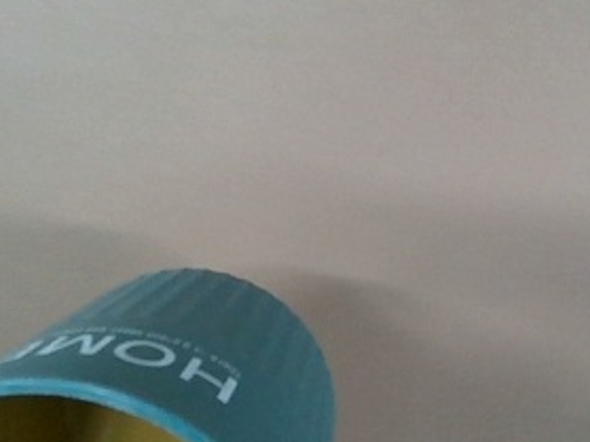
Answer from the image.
> I'd like the distance from the camera to the spot at pixel (572, 290). Roughly is fine.
11 inches
> Distance of the spot at pixel (417, 421) relative to the spot at pixel (284, 144)? Roughly is fine.
4 inches
> So how far away from us is the spot at pixel (417, 421) in this picture? Roughly is fine.
12 inches
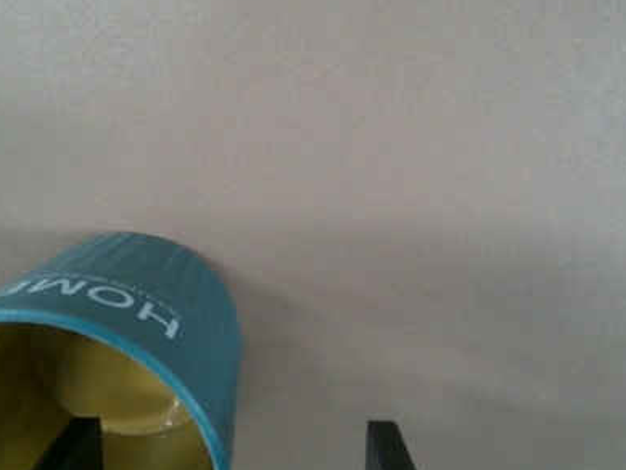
> I'd like the distance from the camera to the spot at pixel (515, 288). Roughly is fine.
9 inches
> Distance of the spot at pixel (472, 153) relative to the spot at pixel (515, 288)? Roughly is fine.
2 inches
> So how far away from us is the spot at pixel (134, 313) in this picture? Roughly is fine.
5 inches
